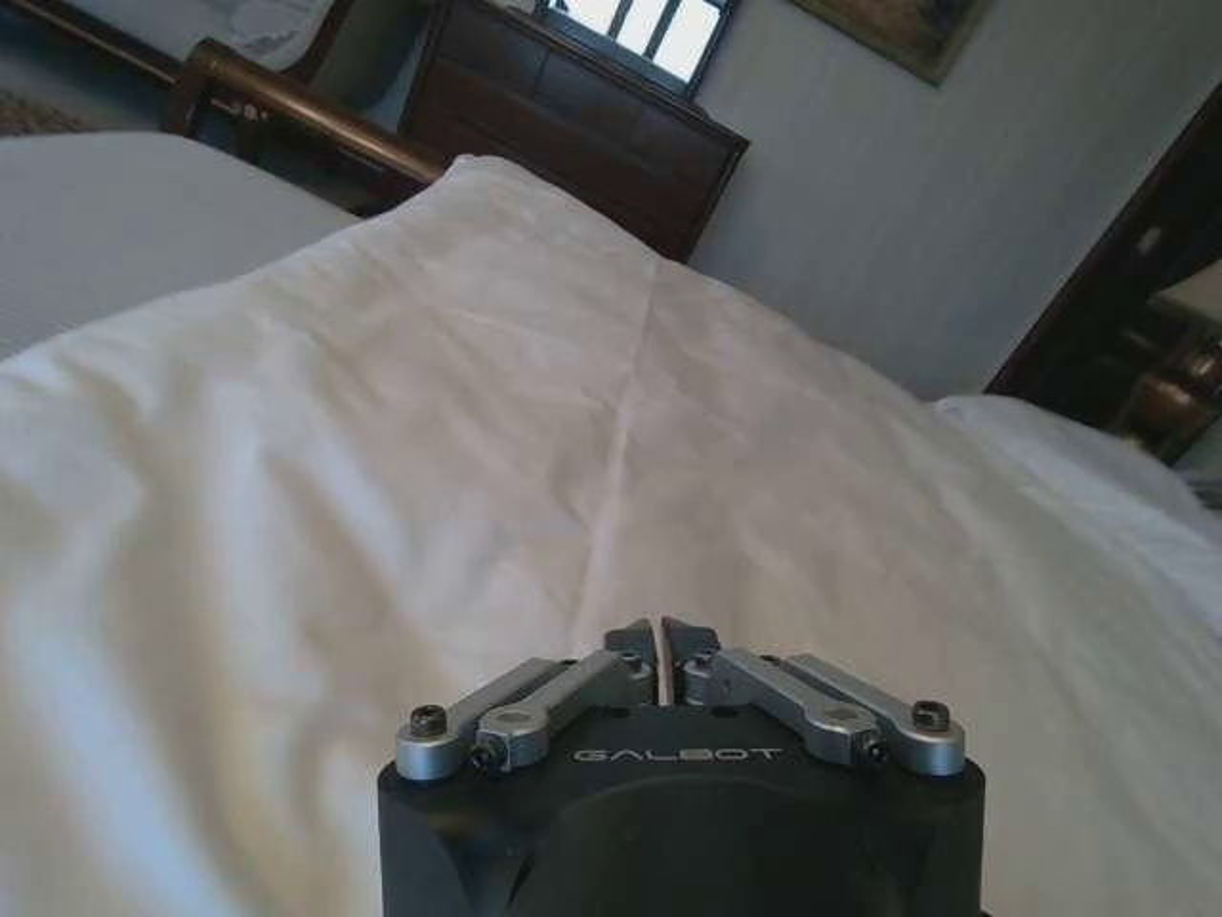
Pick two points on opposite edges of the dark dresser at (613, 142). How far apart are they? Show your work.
Real size ~ 113.0 cm
Edges: (423, 61), (722, 189)
Size in the image = sqrt((722 - 423)**2 + (189 - 61)**2) = 325 px
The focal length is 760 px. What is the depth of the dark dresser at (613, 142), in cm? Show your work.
Depth = focal length * real size / size in the image = 760 * 113.0 / 325 = 264.2 cm
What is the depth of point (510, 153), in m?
2.71
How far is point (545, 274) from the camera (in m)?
0.82
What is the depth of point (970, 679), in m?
0.49
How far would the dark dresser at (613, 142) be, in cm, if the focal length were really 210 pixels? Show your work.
Depth = focal length * real size / size in the image = 210 * 113.0 / 325 = 73.0 cm
